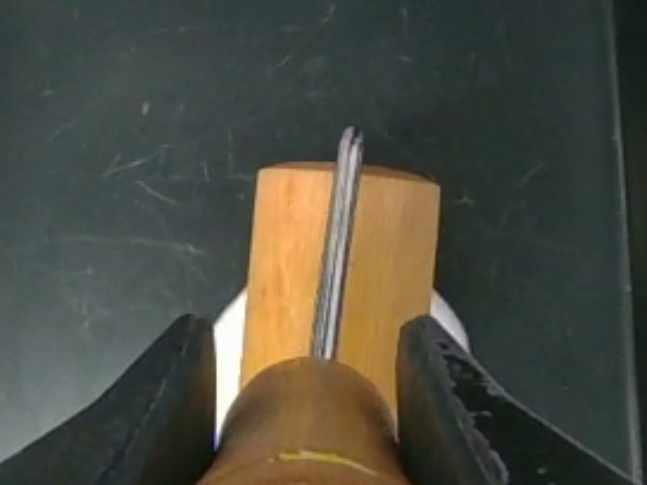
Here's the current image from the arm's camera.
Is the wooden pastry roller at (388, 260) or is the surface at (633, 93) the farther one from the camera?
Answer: The surface at (633, 93).
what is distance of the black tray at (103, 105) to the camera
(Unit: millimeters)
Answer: 334 mm.
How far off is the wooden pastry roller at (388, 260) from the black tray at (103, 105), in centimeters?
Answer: 15.9 cm.
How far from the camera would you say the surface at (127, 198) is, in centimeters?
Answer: 33.1 cm.
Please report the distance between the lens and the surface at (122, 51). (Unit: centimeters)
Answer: 33.6 cm.
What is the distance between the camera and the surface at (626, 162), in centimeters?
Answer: 33.8 cm.
